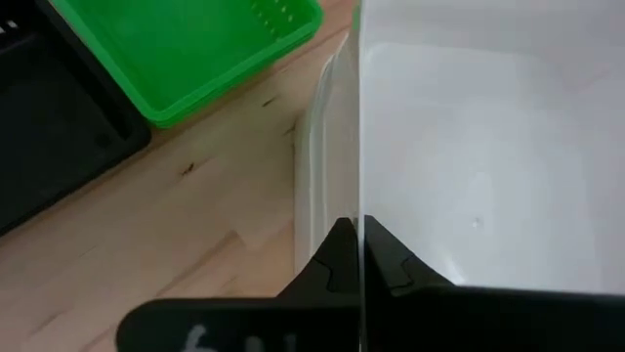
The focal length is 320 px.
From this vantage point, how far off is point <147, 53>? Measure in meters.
around 0.211m
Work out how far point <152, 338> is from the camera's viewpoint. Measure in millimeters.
around 36mm
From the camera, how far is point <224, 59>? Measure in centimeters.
around 23.0cm
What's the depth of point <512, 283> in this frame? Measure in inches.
around 6.9in
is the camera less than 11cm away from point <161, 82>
no
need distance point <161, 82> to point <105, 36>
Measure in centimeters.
around 4.3cm
